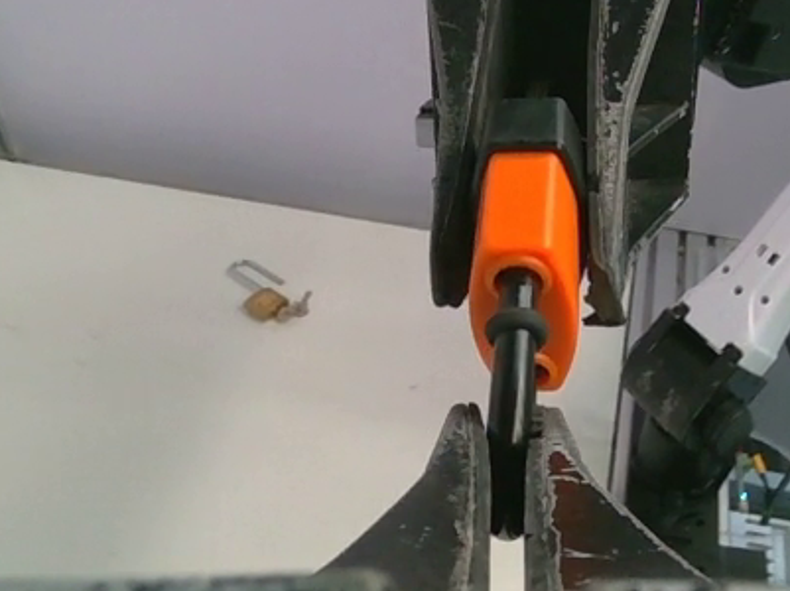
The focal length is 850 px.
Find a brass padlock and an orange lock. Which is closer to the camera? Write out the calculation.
Brass padlock: pixel (270, 308), depth ≈ 74.5 cm
Orange lock: pixel (526, 211), depth ≈ 14.7 cm
Comparison: 14.7 < 74.5
Closer to the camera: orange lock
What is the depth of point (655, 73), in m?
0.21
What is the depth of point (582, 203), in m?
0.17
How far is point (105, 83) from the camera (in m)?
0.87
